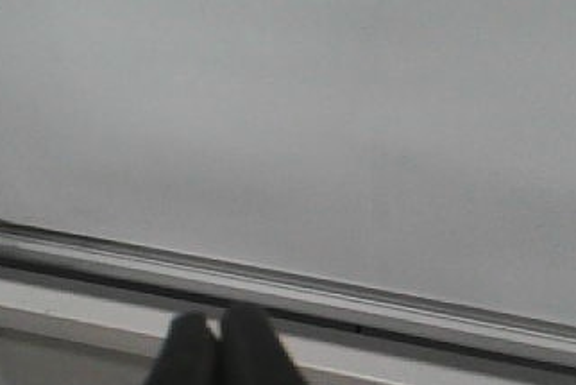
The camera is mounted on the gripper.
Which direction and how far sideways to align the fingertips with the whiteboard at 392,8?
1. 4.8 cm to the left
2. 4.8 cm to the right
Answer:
2
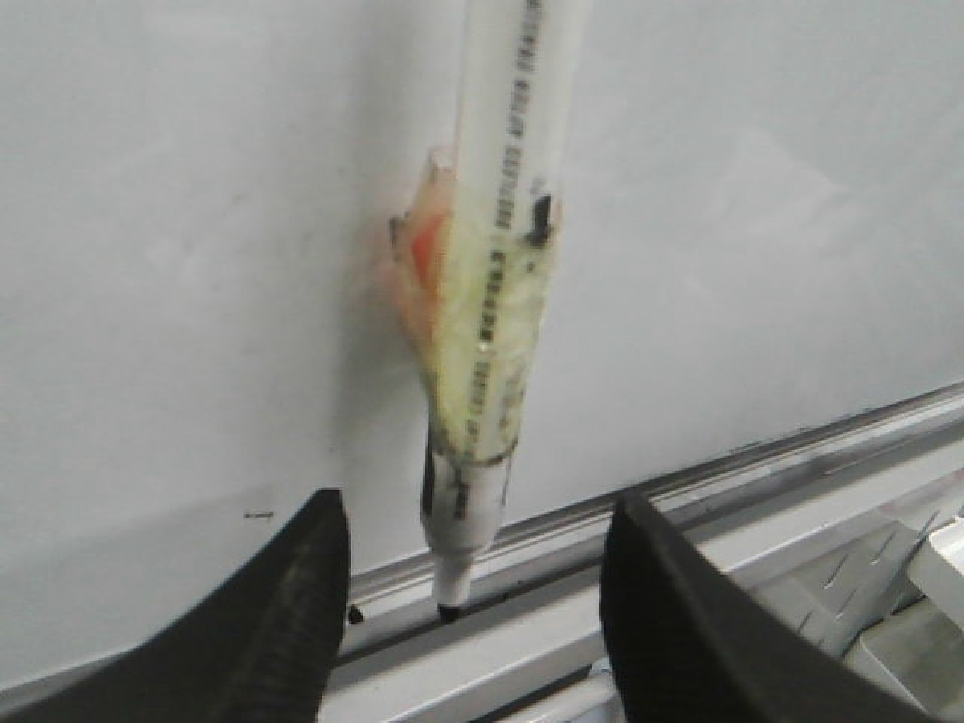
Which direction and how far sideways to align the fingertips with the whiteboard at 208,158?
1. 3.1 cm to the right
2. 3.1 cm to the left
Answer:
2
